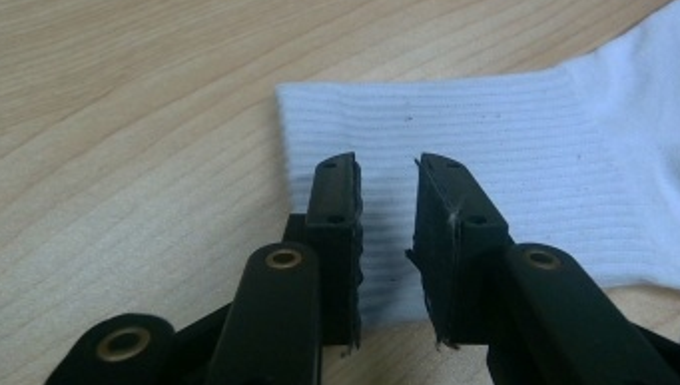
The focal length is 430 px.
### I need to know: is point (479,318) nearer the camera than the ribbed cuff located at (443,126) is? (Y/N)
Y

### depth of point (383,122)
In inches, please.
Its depth is about 5.1 inches.

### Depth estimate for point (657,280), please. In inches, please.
Roughly 4.6 inches from the viewpoint.

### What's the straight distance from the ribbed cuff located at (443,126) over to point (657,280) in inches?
About 2.8 inches, straight-line.

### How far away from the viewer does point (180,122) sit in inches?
Looks like 5.1 inches.

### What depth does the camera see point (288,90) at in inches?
Looks like 5.1 inches.

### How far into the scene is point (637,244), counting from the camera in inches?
I'd say 4.7 inches.

